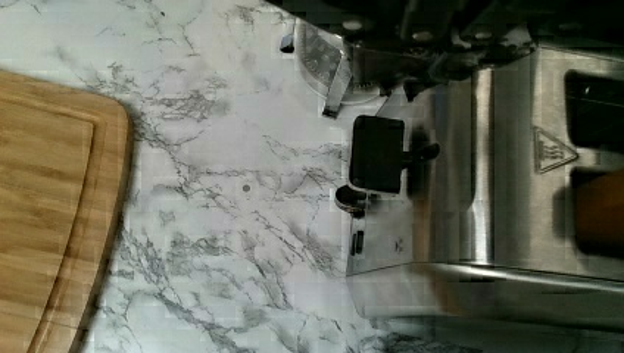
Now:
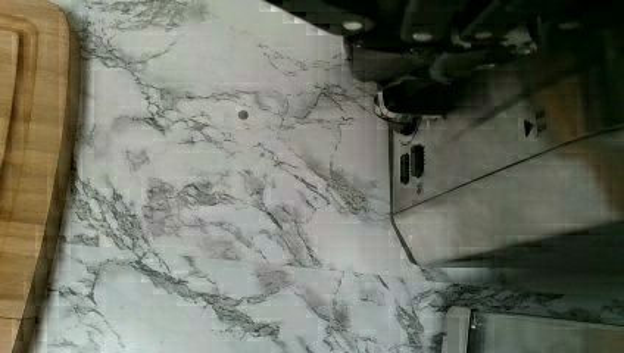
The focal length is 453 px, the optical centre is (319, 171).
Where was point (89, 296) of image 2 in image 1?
[123, 315]
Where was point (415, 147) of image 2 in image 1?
[358, 232]
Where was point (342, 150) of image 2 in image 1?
[318, 220]
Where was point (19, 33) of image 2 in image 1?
[94, 123]
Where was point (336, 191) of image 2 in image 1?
[309, 252]
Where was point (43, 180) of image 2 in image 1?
[101, 231]
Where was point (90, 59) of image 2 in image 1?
[140, 140]
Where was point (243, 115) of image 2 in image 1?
[246, 188]
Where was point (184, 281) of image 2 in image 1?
[190, 311]
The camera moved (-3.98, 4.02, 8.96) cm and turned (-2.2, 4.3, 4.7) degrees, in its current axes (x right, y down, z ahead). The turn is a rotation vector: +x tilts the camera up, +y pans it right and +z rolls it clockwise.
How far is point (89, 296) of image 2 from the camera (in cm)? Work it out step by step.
Match in image 1: (123, 315)
Lens distortion: small
Corrected for the turn = (123, 315) rotated by (2.2, -4.3, -4.7) degrees = (96, 318)
Shift in y = 318 - 296 = 22 px
Pixels from centre = 318 - 171 = 147 px
Depth = (focal length · move down - pixels from centre · move ahead) / shift = (453 · 4.02 - 147 · 8.96) / 22 = (1821.06 - 1317.12) / 22 = 503.94 / 22 = 22.9 cm
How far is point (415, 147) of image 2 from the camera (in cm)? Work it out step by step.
Match in image 1: (358, 232)
Lens distortion: small
Corrected for the turn = (358, 232) rotated by (2.2, -4.3, -4.7) degrees = (328, 212)
Shift in x = 328 - 415 = -87 px
Pixels from centre = 328 - 319 = 9 px
Depth = (focal length · move right - pixels from centre · move ahead) / shift = (453 · (-3.98) - 9 · 8.96) / (-87) = (-1802.94 - 80.64) / (-87) = -1883.58 / (-87) = 21.7 cm
